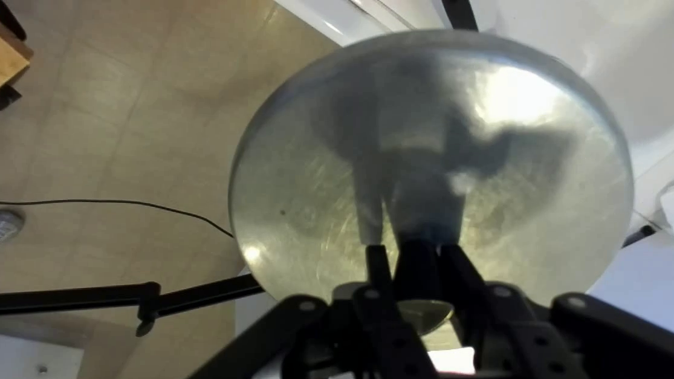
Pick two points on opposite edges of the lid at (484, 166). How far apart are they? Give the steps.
Real span: about 13.5 cm
Edge pixels: (233, 161), (631, 170)
Span in pixels = sqrt((631 - 233)^2 + (170 - 161)^2) = 398 px
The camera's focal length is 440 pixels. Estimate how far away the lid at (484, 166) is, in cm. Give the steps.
Depth = focal length * real span / span in pixels = 440 * 13.5 / 398 = 14.9 cm
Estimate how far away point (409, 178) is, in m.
0.15
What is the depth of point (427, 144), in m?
0.14
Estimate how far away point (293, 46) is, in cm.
136.3
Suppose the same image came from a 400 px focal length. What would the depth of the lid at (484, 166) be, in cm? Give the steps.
Depth = focal length * real span / span in pixels = 400 * 13.5 / 398 = 13.6 cm
